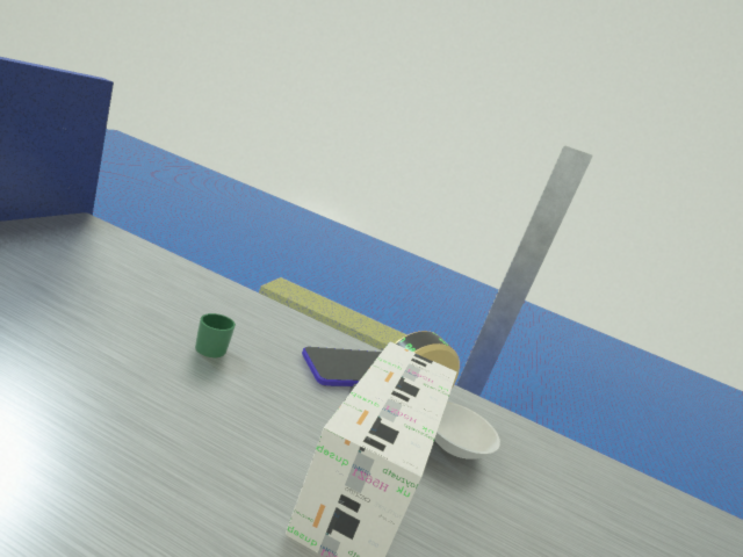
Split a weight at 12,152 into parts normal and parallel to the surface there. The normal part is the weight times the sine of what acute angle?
0°.
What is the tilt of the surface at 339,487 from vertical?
0°.
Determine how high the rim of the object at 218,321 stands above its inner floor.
3.0 cm.
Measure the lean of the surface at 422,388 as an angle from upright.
90°.
